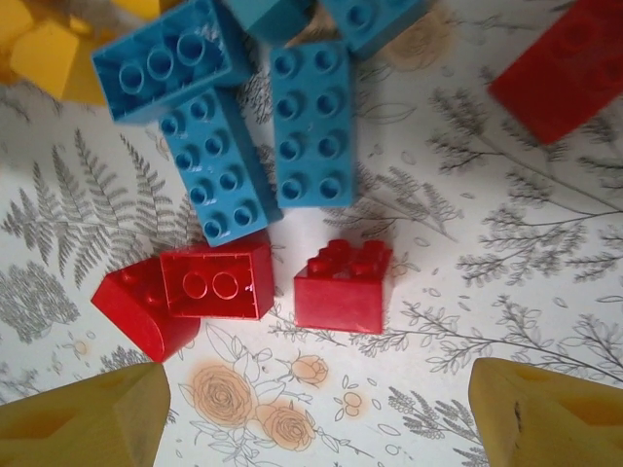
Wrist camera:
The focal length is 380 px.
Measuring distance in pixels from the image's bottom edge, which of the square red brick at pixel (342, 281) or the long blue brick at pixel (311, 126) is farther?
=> the long blue brick
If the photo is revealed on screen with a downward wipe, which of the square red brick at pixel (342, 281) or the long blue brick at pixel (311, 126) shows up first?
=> the long blue brick
